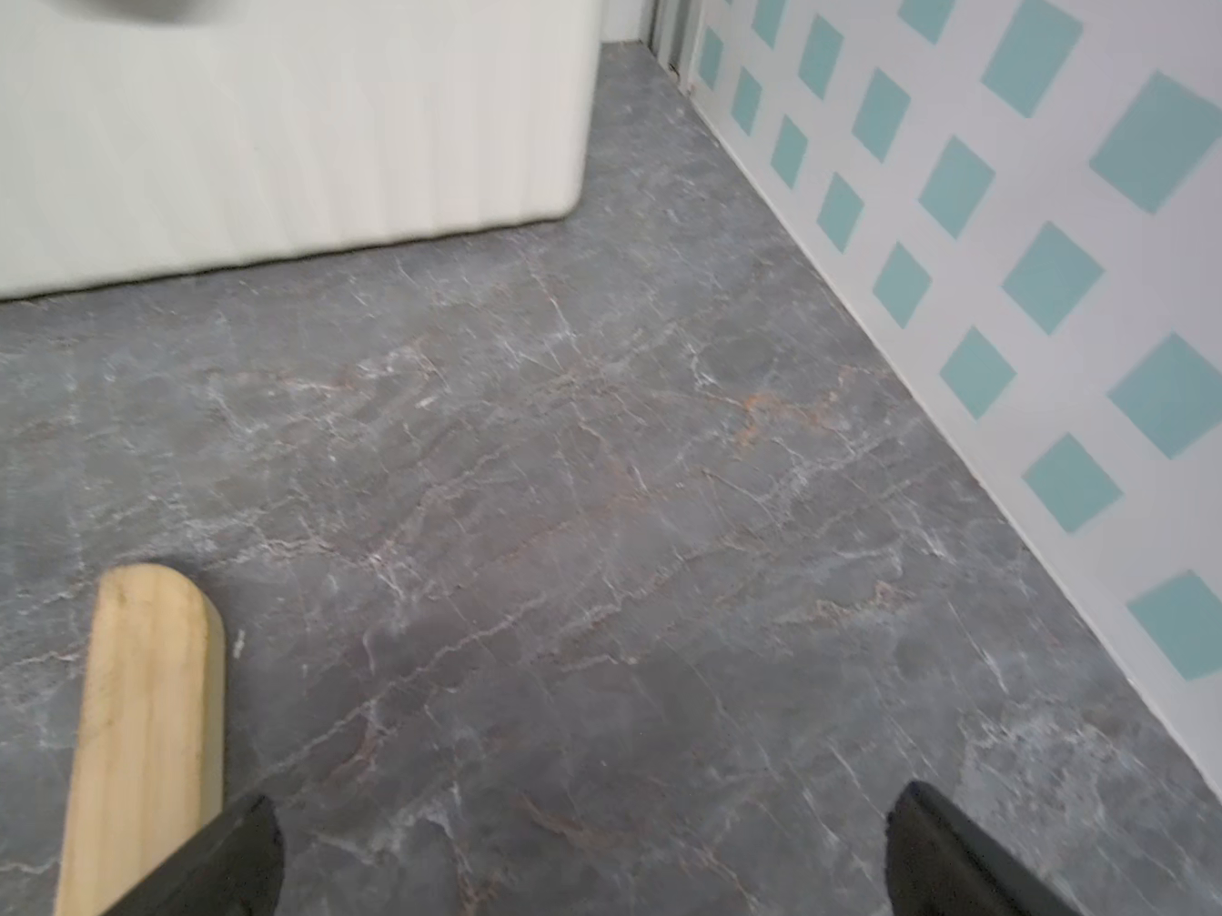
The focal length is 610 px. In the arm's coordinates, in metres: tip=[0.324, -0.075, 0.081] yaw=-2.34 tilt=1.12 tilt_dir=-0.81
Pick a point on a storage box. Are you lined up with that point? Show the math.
Storage box: pixel (140, 135)
Spot straight below the gripper: (556, 903)
Error right in the picture ≈ -0.152 m
Error up in the picture ≈ 0.200 m
Picture right, in the arm's axes = (cos(yaw), sin(yaw)) = (cos(-2.34), sin(-2.34)) = (-0.696, -0.718)
Picture up, in the arm's axes = (-sin(yaw), cos(yaw)) = (0.718, -0.696)
Move = error right * picture right + error up * picture up = -0.152 * (-0.696, -0.718) + 0.200 * (0.718, -0.696) = (0.249, -0.030) m
Target = tip + move = (0.324, -0.075) + (0.249, -0.030) = (0.573, -0.105) m
Distance to move = sqrt(0.249^2 + (-0.030)^2) = 0.251 m
Lined up (within 0.02 m)? 0.251 >= 0.02, so no
